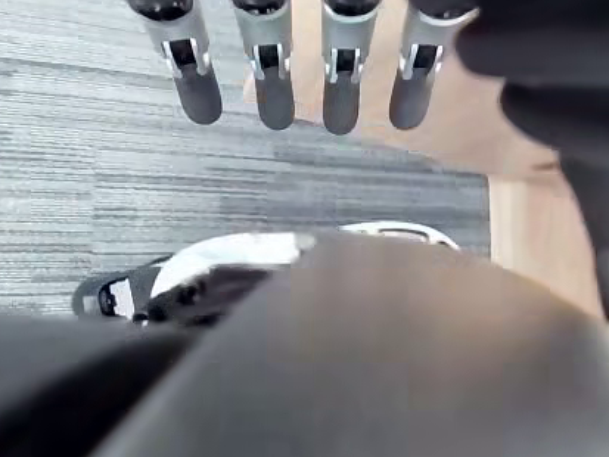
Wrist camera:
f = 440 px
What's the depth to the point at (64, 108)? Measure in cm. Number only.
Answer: 56.8
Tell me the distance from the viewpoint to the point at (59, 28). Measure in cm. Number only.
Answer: 56.9
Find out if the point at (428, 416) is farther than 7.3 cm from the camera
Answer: no
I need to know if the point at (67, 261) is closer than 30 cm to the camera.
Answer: no
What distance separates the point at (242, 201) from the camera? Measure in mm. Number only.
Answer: 627
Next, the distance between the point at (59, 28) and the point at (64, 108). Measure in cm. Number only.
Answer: 10.1
